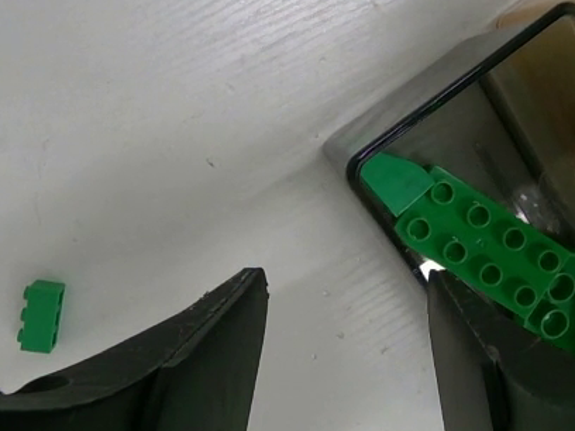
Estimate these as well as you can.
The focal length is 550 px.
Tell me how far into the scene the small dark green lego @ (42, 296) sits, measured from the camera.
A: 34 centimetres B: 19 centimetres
B
